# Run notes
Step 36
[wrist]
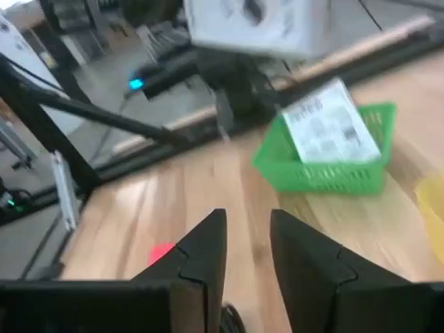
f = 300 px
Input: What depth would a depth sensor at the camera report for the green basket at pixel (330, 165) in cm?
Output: About 31.8 cm
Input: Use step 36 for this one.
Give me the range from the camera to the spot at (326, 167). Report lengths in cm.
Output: About 32.2 cm
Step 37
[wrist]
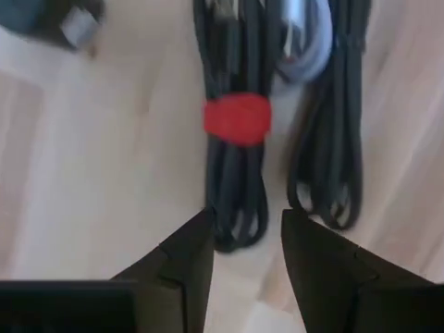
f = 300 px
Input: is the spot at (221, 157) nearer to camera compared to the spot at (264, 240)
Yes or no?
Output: Yes
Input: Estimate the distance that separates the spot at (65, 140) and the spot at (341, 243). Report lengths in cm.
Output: About 13.7 cm
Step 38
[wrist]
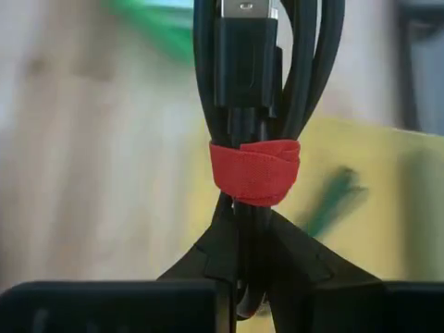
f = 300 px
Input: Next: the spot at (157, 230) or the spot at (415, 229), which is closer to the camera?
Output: The spot at (157, 230)
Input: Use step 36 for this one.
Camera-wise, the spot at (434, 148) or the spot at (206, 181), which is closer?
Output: The spot at (434, 148)
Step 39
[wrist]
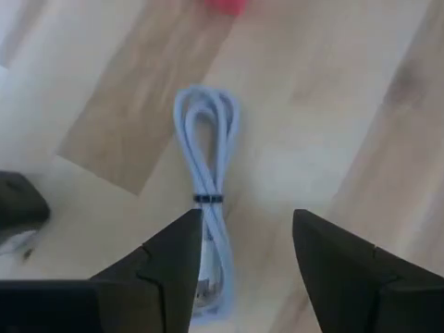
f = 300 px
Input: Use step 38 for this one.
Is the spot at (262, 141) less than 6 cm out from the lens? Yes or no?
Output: No
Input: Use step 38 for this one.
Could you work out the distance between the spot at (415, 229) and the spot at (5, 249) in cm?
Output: About 39.0 cm
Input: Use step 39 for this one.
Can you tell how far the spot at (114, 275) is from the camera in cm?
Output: About 6.0 cm
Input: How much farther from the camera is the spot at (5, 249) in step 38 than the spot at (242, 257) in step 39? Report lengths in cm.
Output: 8.7 cm
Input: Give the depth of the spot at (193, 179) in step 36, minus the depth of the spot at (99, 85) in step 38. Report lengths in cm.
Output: 22.8 cm
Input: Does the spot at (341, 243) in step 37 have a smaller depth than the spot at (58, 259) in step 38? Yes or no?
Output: Yes
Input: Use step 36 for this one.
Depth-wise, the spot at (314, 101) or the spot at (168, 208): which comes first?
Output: The spot at (314, 101)
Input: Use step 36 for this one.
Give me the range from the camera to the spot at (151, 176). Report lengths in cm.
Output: About 57.6 cm
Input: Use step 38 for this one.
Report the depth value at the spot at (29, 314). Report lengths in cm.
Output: About 3.6 cm
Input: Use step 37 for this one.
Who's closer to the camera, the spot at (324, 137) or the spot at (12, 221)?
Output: The spot at (324, 137)
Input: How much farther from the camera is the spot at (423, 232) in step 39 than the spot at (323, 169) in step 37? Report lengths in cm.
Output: 2.1 cm
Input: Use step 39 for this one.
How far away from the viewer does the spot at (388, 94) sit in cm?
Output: About 15.9 cm
